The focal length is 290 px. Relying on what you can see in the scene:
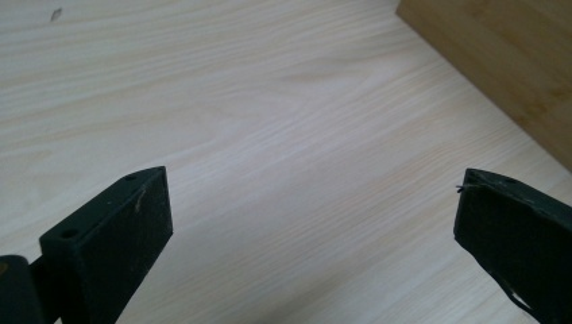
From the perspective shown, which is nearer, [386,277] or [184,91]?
[386,277]

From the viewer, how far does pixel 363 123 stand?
190 millimetres

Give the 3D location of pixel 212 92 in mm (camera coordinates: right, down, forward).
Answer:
(-47, -45, 189)

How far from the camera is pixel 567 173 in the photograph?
0.189m

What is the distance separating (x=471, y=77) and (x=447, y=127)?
5.9cm

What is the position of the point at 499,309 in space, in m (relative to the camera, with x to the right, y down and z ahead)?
(0.102, 0.071, 0.138)

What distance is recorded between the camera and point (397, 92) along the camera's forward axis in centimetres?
21.0

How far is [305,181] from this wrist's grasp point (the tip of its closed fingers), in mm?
50

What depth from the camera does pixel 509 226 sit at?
0.071 m

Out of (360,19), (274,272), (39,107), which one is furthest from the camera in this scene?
(360,19)

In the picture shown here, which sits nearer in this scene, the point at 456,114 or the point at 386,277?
the point at 386,277

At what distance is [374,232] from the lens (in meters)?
0.151

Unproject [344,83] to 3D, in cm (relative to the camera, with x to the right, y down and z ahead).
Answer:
(4.3, -5.6, 20.9)

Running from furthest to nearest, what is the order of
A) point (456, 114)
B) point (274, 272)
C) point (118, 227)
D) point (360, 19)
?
point (360, 19), point (456, 114), point (274, 272), point (118, 227)

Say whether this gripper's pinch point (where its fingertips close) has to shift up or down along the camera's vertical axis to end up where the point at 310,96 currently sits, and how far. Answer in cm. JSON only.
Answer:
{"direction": "up", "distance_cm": 5.0}

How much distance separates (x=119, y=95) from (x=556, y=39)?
0.266 meters

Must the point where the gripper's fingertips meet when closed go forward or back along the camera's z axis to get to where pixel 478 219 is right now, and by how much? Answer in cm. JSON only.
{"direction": "back", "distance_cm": 3.2}

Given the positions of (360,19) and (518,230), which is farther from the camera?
(360,19)

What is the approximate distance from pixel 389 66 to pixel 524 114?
0.097 metres

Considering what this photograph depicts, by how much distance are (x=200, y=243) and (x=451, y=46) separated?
0.233m

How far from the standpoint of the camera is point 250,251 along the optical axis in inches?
5.48

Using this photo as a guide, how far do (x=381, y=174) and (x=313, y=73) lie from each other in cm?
8.9

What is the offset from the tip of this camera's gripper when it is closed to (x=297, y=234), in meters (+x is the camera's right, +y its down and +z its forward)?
(-0.004, 0.030, 0.034)

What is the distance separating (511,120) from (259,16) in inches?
8.15

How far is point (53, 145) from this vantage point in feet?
0.514

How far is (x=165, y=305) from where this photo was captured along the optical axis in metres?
0.123

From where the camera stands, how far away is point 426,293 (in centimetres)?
13.8
